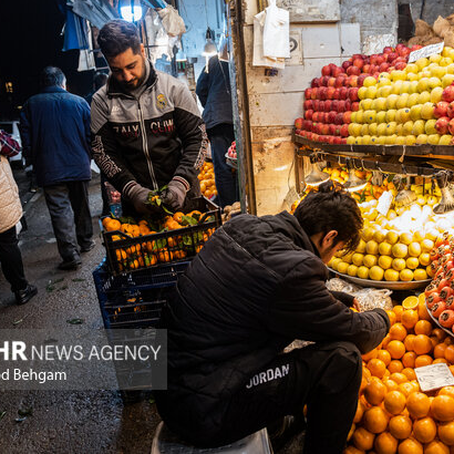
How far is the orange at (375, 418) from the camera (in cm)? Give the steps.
Edges: (375, 406), (375, 433)
True size ≈ 15.5 cm
Apparent size = 433 - 406 = 27 px
Focal length ≈ 420 px
Depth = focal length × true size / apparent size = 420 × 15.5 / 27 = 241.1 cm
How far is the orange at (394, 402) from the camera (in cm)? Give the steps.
Edges: (394, 390), (394, 415)
True size ≈ 14.1 cm
Apparent size = 415 - 390 = 25 px
Depth = focal length × true size / apparent size = 420 × 14.1 / 25 = 236.9 cm
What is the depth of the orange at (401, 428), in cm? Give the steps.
Edges: (400, 414), (400, 440)
True size ≈ 13.9 cm
Apparent size = 440 - 414 = 26 px
Depth = focal length × true size / apparent size = 420 × 13.9 / 26 = 224.5 cm
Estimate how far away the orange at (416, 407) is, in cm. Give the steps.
Edges: (418, 391), (418, 418)
True size ≈ 14.8 cm
Apparent size = 418 - 391 = 27 px
Depth = focal length × true size / apparent size = 420 × 14.8 / 27 = 230.2 cm
